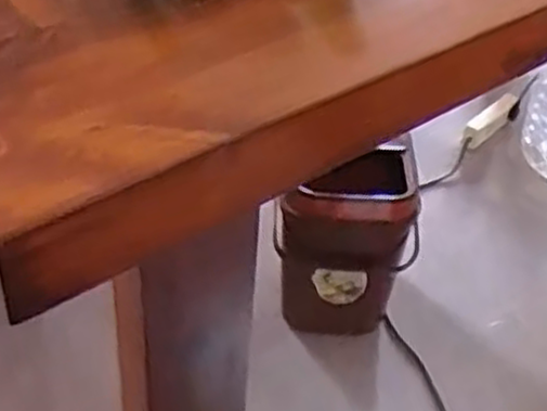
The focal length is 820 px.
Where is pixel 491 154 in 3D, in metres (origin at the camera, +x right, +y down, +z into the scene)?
(0.492, -0.115, 1.846)

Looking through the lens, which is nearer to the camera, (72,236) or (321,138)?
(72,236)

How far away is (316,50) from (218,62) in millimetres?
76

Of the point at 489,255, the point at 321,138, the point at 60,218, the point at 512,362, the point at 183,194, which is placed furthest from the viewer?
the point at 489,255

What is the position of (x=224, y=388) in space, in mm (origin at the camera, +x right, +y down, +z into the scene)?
(-50, 187, 861)

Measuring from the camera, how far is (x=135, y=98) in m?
0.535

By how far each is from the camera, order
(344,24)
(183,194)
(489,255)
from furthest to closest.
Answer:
(489,255), (344,24), (183,194)

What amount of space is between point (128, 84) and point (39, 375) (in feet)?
2.846

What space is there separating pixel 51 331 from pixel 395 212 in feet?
1.854

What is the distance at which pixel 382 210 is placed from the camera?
1129 mm

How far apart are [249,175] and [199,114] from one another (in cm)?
5.0

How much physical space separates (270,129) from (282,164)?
3.0cm

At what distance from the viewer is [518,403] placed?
127.8 cm

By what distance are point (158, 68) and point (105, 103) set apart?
52 mm

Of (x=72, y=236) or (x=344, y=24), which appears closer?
(x=72, y=236)

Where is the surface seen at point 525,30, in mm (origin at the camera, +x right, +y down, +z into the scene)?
(204, -141, 652)

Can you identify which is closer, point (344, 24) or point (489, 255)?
point (344, 24)

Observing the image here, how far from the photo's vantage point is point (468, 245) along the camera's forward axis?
1.589 metres

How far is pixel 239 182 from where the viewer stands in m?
0.515

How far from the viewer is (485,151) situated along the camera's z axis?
184.4cm

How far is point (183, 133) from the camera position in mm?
503

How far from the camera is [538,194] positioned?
1.680 metres

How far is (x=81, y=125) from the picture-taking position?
51.1 cm
